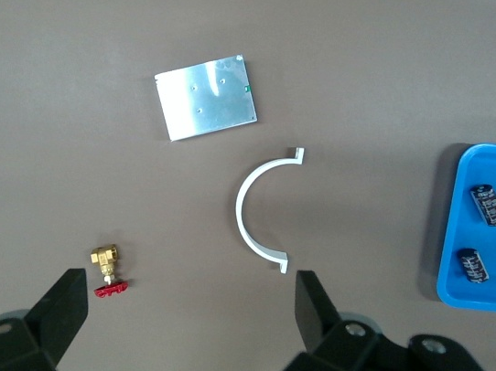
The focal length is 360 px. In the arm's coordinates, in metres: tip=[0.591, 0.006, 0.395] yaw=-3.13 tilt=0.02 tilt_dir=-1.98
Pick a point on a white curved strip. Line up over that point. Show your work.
White curved strip: pixel (274, 256)
Going straight down, the gripper lands at: (205, 177)
Offset right in the image: about 0.107 m
Offset up in the image: about -0.124 m
Image right, in the arm's axes = (cos(yaw), sin(yaw)) = (cos(-3.13), sin(-3.13)) = (-1.000, -0.012)
Image up, in the arm's axes = (-sin(yaw), cos(yaw)) = (0.012, -1.000)
Move = offset right * image right + offset up * image up = 0.107 * (-1.000, -0.012) + (-0.124) * (0.012, -1.000) = (-0.108, 0.123) m
Target = tip + move = (0.591, 0.006) + (-0.108, 0.123) = (0.483, 0.129) m
Length of the move = sqrt((-0.108)^2 + 0.123^2) = 0.164 m
Lined up already (within 0.02 m)? 0.164 >= 0.02, so no
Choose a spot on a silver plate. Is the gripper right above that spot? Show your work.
Silver plate: pixel (205, 97)
Going straight down, the gripper lands at: (205, 177)
Offset right in the image: about 0.003 m
Offset up in the image: about 0.123 m
Image right, in the arm's axes = (cos(yaw), sin(yaw)) = (cos(-3.13), sin(-3.13)) = (-1.000, -0.012)
Image up, in the arm's axes = (-sin(yaw), cos(yaw)) = (0.012, -1.000)
Move = offset right * image right + offset up * image up = 0.003 * (-1.000, -0.012) + 0.123 * (0.012, -1.000) = (-0.002, -0.123) m
Target = tip + move = (0.591, 0.006) + (-0.002, -0.123) = (0.589, -0.117) m
Length of the move = sqrt((-0.002)^2 + (-0.123)^2) = 0.123 m
Lined up (within 0.02 m)? 0.123 >= 0.02, so no
